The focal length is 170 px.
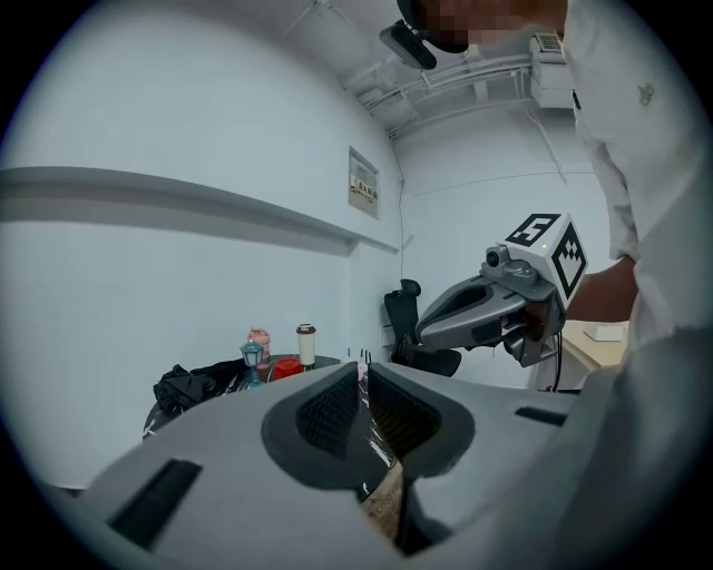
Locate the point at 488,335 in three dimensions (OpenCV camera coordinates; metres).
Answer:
(0.111, 0.047, 0.119)

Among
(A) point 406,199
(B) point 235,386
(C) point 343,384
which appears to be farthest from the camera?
(A) point 406,199

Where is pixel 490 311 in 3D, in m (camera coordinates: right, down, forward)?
(0.114, 0.026, 0.122)

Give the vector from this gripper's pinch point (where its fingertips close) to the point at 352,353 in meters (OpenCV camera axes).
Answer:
(-0.057, 0.532, 1.190)

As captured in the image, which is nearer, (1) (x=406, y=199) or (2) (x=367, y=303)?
(2) (x=367, y=303)

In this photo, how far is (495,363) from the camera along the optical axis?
1279 mm

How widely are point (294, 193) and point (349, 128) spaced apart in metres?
0.981

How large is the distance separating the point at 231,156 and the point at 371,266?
1232 millimetres

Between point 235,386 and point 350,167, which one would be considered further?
point 350,167

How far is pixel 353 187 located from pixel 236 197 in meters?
0.934

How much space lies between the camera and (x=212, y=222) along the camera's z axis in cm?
61.4

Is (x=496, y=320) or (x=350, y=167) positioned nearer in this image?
(x=496, y=320)

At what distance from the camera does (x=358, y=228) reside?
123.8cm

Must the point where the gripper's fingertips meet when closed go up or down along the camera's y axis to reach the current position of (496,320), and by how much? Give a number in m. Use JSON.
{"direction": "up", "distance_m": 0.021}

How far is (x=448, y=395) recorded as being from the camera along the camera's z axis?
2.45 inches

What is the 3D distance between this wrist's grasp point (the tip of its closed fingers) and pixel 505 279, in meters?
0.156

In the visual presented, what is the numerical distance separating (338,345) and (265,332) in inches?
27.19

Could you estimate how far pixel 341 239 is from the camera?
132.7 cm

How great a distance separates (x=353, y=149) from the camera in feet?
4.005

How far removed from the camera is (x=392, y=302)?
149.9 centimetres

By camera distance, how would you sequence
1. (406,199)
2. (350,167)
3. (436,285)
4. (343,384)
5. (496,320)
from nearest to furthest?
(343,384)
(496,320)
(350,167)
(436,285)
(406,199)

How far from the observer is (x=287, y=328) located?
93.9 centimetres

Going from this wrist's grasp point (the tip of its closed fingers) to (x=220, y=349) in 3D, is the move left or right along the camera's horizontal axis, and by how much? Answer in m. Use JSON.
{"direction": "left", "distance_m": 0.665}

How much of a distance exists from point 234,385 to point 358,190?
1.510 metres

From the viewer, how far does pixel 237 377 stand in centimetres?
53.6

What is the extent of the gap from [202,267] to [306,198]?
25.23 inches

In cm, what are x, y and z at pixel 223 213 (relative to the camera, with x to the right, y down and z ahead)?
(-65.8, -33.4, 65.3)
